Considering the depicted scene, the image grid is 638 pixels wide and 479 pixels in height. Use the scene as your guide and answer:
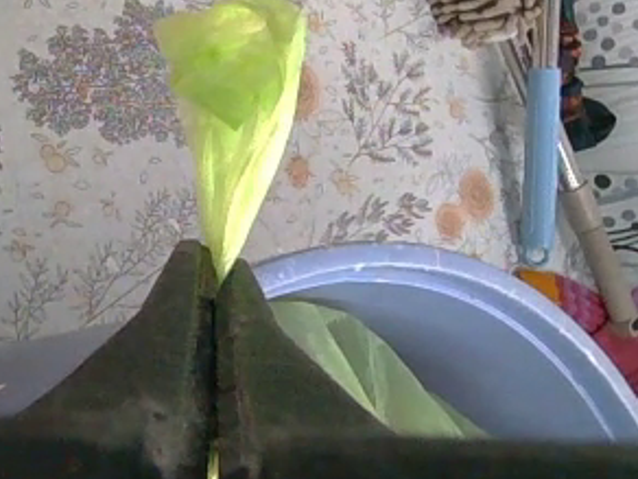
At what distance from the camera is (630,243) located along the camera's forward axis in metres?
0.844

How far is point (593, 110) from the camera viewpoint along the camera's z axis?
0.810 m

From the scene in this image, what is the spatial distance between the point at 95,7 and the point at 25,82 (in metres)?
0.065

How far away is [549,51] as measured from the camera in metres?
0.647

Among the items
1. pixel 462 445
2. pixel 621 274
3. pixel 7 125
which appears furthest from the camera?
pixel 621 274

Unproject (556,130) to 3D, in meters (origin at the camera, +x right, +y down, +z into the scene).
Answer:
(0.179, -0.084, 0.666)

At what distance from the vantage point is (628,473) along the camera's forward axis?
0.036 metres

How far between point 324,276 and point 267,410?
10.3 centimetres

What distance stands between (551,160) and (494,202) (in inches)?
2.06

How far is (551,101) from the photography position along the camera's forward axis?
657 millimetres

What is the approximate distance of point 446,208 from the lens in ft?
2.097

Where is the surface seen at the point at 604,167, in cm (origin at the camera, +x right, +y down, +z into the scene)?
(26.6, -6.9, 83.0)

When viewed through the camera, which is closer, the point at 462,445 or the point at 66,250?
the point at 462,445

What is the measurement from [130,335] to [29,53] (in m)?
0.367

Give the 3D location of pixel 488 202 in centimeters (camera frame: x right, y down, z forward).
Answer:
(12.9, -3.0, 67.4)

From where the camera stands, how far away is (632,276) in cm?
85.5

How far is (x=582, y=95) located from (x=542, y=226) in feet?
0.580

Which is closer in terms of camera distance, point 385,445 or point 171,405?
point 385,445

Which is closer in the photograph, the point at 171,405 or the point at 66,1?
the point at 171,405

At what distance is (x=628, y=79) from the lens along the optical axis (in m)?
0.781

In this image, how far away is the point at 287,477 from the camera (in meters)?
0.038

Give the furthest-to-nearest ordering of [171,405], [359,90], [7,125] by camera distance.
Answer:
[359,90]
[7,125]
[171,405]

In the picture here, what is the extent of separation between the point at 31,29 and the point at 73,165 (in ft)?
0.247
